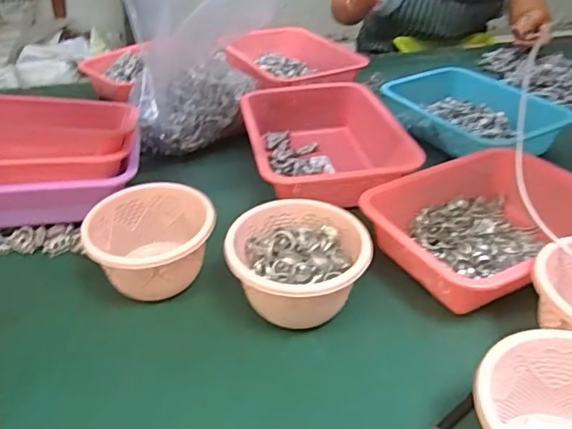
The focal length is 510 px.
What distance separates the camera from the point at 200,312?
23.41 inches

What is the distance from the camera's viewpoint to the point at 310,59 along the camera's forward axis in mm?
1199

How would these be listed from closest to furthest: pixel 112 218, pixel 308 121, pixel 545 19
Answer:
pixel 112 218 → pixel 308 121 → pixel 545 19

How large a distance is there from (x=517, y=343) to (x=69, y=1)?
7.020 ft

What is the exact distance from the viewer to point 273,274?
1.880 feet

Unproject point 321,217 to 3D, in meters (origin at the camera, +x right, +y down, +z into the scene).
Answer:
(0.039, 0.001, 0.608)

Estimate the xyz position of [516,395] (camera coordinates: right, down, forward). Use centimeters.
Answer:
(19.2, 15.1, 46.4)

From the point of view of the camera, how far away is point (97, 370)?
53.1cm

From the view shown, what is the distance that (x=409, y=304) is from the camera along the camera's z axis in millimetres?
598

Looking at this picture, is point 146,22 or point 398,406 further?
point 146,22

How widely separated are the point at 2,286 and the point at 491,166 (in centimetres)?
66.0

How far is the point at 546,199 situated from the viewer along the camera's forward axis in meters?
0.780

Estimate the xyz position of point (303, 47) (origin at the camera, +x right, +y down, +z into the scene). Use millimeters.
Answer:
(39, -410, 1212)

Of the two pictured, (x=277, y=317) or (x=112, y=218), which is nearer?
(x=277, y=317)

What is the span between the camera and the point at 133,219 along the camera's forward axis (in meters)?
0.647

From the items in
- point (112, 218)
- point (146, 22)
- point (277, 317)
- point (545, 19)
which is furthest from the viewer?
point (545, 19)

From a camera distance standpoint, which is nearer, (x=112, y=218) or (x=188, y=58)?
(x=112, y=218)

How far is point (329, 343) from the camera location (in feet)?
1.814

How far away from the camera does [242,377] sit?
1.760ft

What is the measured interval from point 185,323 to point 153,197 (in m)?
0.170

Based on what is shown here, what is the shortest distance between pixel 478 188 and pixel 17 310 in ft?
2.038

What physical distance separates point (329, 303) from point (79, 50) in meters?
1.689

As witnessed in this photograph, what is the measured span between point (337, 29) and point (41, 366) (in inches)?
81.50
